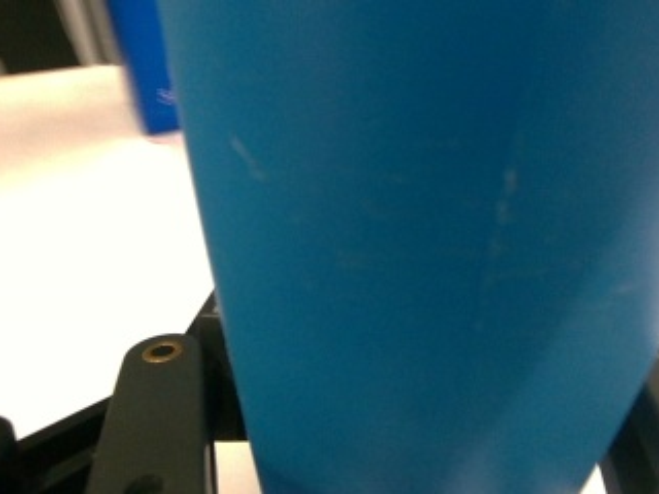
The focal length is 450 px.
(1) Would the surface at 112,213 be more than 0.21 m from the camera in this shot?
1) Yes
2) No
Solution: 1
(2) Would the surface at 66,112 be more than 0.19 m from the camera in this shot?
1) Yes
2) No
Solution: 1
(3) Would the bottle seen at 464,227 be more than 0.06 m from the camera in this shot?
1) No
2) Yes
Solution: 1
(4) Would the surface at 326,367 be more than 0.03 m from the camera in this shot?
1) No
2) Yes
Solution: 2
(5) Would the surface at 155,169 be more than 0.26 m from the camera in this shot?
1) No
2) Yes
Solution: 2
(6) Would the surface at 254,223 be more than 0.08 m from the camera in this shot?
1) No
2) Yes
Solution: 1
